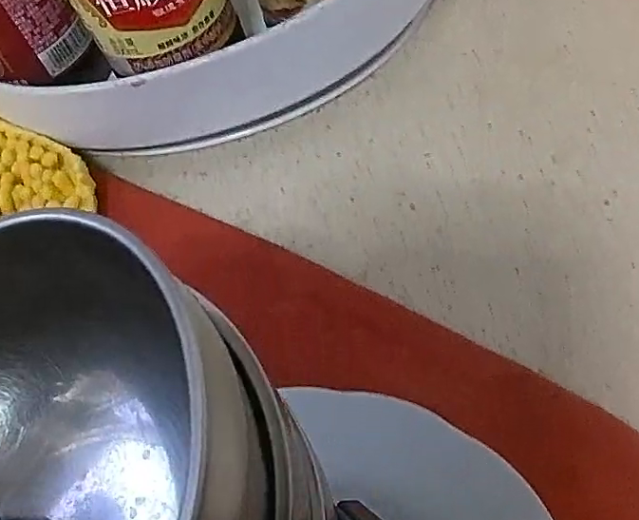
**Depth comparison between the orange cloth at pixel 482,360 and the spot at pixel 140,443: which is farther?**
orange cloth at pixel 482,360

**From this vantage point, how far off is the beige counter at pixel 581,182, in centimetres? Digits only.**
27.0

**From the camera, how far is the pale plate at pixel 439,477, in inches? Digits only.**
7.4

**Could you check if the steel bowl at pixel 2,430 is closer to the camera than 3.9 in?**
no

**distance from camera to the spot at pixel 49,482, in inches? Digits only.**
5.6

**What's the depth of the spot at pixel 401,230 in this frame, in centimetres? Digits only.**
27.2

